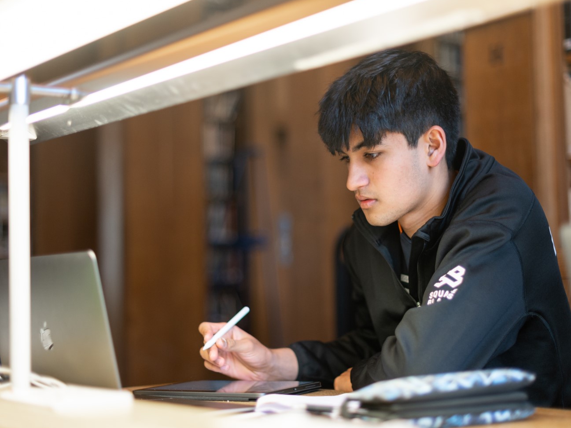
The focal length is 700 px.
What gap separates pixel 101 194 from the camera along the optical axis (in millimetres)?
3945

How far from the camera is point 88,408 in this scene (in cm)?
90

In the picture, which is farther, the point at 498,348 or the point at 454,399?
the point at 498,348

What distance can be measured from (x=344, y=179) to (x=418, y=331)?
4539 mm

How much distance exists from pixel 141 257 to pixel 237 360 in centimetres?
258

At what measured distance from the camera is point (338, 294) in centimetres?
261

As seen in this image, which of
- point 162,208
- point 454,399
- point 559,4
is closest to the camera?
point 454,399

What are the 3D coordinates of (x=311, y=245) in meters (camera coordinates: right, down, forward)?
(0.22, 0.26, 5.77)

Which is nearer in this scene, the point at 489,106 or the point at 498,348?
the point at 498,348

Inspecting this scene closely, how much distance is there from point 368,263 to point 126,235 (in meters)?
2.55

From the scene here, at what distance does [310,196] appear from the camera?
5.83 m

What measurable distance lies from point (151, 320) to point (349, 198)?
2091 mm

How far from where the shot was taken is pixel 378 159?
4.92 ft

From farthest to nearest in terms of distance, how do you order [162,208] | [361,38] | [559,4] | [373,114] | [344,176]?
1. [344,176]
2. [162,208]
3. [559,4]
4. [373,114]
5. [361,38]

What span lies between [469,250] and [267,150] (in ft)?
15.9

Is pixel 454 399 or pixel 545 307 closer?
pixel 454 399

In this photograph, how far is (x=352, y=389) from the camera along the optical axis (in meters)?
1.38

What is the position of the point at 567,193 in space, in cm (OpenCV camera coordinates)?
(104, -8, 255)

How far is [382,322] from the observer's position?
5.35 feet

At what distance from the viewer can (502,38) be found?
8.94 feet

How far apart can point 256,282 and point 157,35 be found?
8.00ft

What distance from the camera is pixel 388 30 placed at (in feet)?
3.52

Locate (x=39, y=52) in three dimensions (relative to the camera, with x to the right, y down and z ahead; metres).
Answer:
(-0.43, -0.28, 1.22)
